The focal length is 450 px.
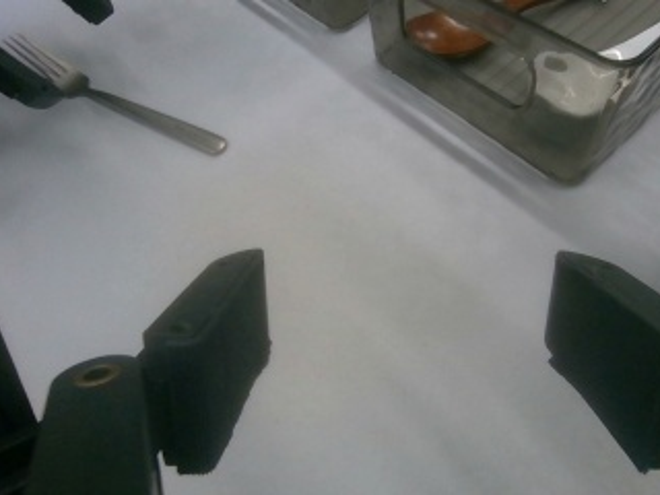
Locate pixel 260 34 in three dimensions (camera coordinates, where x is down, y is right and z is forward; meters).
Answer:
(-0.151, -0.048, 0.320)

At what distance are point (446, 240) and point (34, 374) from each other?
0.692ft

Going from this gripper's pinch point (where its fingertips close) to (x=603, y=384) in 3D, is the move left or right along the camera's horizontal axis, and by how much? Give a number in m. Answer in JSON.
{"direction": "right", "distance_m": 0.033}

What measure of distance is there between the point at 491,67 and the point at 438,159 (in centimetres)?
7.4

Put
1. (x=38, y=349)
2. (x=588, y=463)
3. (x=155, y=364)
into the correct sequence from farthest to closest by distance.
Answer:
(x=38, y=349) > (x=588, y=463) > (x=155, y=364)

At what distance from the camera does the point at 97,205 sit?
27.4 centimetres

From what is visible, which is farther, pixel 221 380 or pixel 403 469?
pixel 403 469

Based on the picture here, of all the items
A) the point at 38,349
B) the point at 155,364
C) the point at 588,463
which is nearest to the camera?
the point at 155,364

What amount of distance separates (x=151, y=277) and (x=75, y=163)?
4.27 inches

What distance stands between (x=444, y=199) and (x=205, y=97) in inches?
6.84

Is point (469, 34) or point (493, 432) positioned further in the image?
point (469, 34)

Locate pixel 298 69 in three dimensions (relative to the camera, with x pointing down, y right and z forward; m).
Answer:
(-0.117, -0.020, 0.296)

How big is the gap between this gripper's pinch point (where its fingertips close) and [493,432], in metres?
0.102

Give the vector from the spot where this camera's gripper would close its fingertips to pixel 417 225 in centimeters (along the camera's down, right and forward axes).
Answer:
(-1.8, 2.6, 11.2)

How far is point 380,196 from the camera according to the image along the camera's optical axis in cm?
23.6

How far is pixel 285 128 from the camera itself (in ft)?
0.894

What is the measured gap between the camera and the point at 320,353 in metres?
0.203

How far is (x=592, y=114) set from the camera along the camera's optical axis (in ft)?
0.567

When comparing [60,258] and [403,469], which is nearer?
[403,469]

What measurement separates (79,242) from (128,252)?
3.4 centimetres

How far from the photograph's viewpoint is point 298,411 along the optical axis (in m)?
0.193

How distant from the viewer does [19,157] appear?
0.306m

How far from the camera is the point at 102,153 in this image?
0.294m

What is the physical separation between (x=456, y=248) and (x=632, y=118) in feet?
0.330

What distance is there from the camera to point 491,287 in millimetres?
200

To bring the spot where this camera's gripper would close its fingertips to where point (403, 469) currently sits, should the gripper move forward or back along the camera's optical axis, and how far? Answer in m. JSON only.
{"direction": "forward", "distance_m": 0.063}

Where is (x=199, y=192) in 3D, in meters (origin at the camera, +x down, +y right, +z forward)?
(-0.031, -0.074, 0.263)
